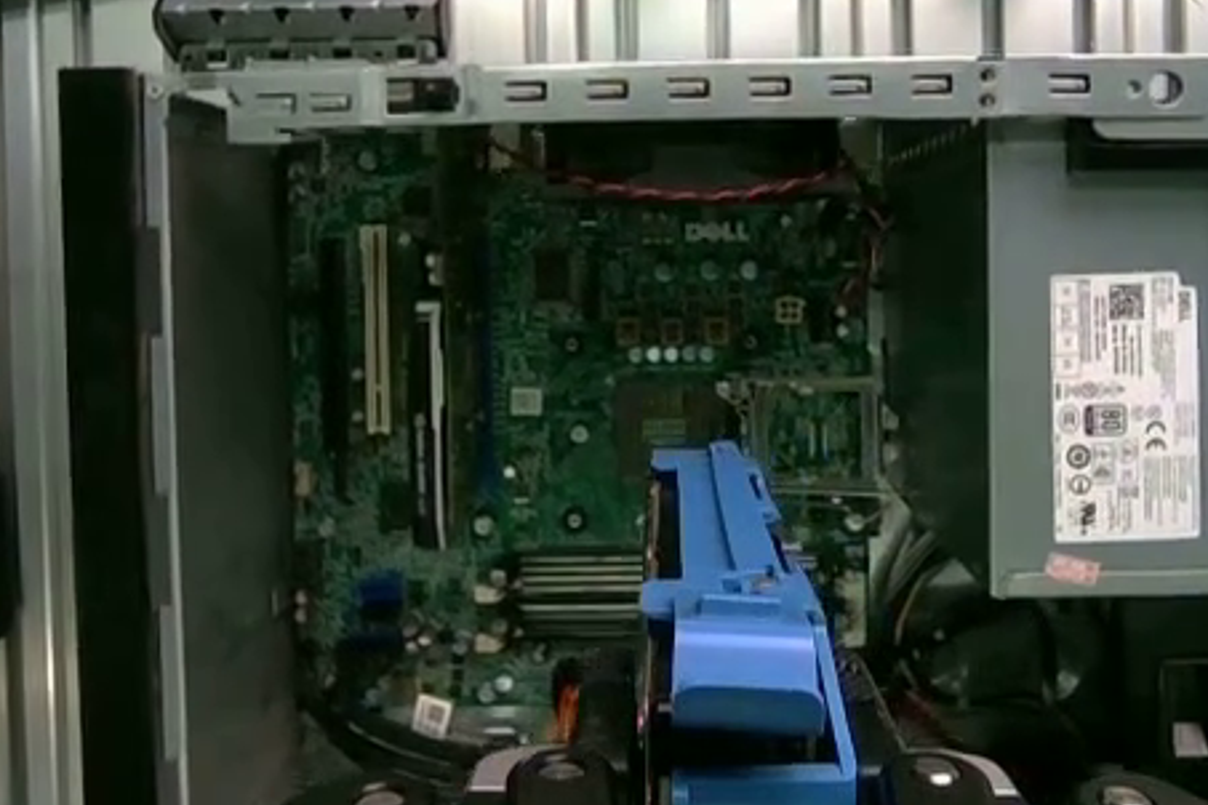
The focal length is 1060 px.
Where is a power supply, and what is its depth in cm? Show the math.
Location: (1118, 358)
Opposite edges: (1098, 589), (1104, 144)
Apparent size = sqrt((1104 - 1098)**2 + (589 - 144)**2) = 445 px
True size ~ 12.8 cm
Distance = focal length * true size / apparent size = 1060 * 12.8 / 445 = 30.5 cm
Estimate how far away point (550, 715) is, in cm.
44.3
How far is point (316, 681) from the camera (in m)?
0.440
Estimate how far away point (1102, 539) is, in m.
0.303
